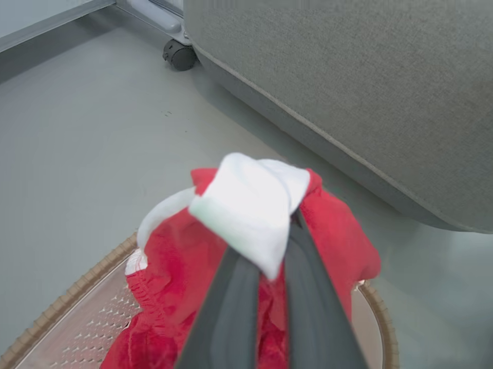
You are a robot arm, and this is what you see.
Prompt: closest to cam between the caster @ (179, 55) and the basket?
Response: basket

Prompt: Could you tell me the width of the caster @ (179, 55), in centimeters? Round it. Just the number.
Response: 6

